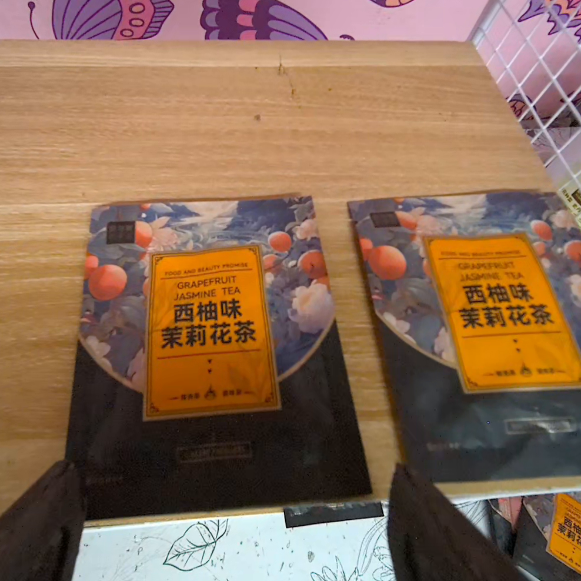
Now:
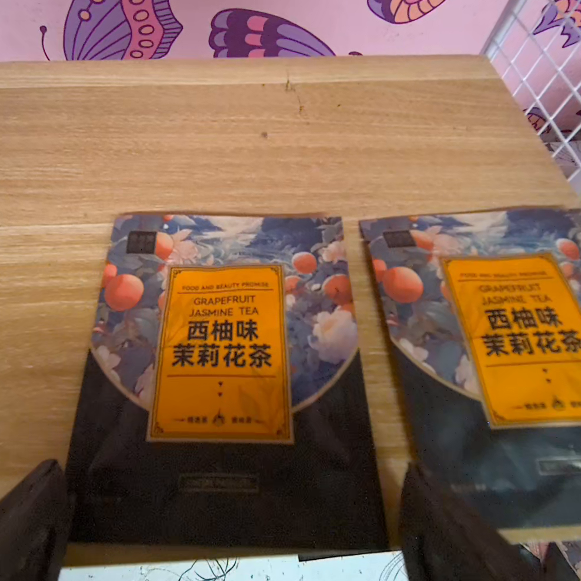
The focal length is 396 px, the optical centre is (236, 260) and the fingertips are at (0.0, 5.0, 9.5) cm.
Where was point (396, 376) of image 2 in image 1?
[380, 347]
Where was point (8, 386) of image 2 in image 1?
[13, 357]
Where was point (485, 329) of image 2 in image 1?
[462, 303]
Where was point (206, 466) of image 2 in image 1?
[202, 438]
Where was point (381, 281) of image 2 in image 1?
[367, 259]
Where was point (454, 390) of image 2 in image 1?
[432, 359]
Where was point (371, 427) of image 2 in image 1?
[352, 392]
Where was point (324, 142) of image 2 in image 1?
[315, 126]
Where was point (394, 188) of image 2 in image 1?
[381, 171]
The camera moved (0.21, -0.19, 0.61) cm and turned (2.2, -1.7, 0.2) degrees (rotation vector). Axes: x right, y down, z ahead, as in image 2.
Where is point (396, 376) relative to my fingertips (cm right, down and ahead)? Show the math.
In image 1: (380, 347)
Lens distortion: small
With the camera's turn undone = (380, 347) rotated by (-2.2, 1.7, -0.2) degrees = (395, 364)
Parallax in y = 364 - 376 = -12 px
Pixels from centre = 364 - 260 = 104 px
Depth = (focal length * move down - pixels from centre * move ahead) / parallax = (396 * (-0.19) - 104 * 0.61) / (-12) = (-75.24 - 63.44) / (-12) = -138.68 / (-12) = 11.6 cm
Right of the camera ≈ 4.7 cm
Down from the camera ≈ 3.2 cm
From the fingertips = (right, down, depth) - fingertips = (4.7, 3.2, 11.6) - (0.0, 5.0, 9.5) = (4.7, -1.8, 2.1) cm
Between the fingers? no
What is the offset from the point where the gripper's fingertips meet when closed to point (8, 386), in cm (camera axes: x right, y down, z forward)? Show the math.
In image 1: (13, 357)
Lens distortion: small
With the camera's turn undone = (13, 357) rotated by (-2.2, 1.7, -0.2) degrees = (26, 372)
Parallax in x = 26 - 8 = 18 px
Pixels from centre = 26 - 236 = -210 px
Depth = (focal length * move right - pixels from centre * move ahead) / parallax = (396 * 0.21 - (-210) * 0.61) / 18 = (83.16 - (-128.1)) / 18 = 211.26 / 18 = 11.7 cm
Right of the camera ≈ -6.7 cm
Down from the camera ≈ 3.5 cm
From the fingertips = (right, down, depth) - fingertips = (-6.7, 3.5, 11.7) - (0.0, 5.0, 9.5) = (-6.7, -1.5, 2.2) cm
Between the fingers? no
